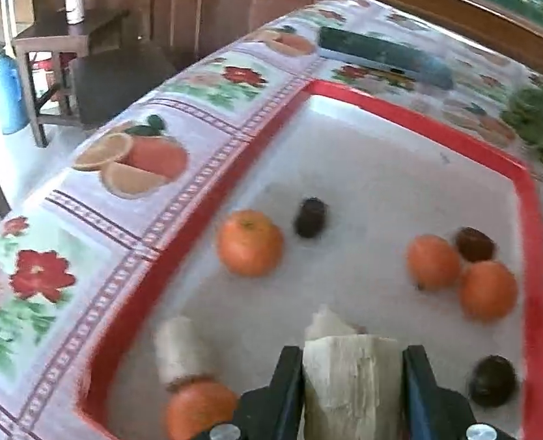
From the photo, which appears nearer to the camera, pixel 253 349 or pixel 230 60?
pixel 253 349

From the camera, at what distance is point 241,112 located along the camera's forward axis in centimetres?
31.8

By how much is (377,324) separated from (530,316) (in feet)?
0.319

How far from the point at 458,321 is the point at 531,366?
2.05 inches

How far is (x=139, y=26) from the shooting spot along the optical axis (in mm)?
1290

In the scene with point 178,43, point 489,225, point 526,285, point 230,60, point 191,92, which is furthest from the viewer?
point 178,43

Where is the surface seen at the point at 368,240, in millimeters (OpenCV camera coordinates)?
(60, 13, 244)

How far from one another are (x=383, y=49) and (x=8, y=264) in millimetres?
442

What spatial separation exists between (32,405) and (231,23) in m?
1.435

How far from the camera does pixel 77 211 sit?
227 mm

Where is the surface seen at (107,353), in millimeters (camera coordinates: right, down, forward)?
(-75, 56, 159)

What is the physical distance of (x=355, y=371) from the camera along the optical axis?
0.319ft

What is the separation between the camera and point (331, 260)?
0.230 meters

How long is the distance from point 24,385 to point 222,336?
0.354ft

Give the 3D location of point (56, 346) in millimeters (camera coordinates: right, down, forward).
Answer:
(-112, 60, 175)

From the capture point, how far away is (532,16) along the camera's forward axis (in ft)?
3.137

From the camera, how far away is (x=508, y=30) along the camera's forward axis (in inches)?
38.56

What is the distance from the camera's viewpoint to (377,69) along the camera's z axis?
0.420 meters

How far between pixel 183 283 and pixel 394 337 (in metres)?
0.116

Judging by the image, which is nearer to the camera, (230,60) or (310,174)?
(310,174)

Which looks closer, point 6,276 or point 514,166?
point 6,276

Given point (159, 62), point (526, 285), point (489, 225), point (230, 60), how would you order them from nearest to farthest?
point (526, 285), point (489, 225), point (230, 60), point (159, 62)

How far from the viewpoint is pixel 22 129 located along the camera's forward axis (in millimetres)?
1463
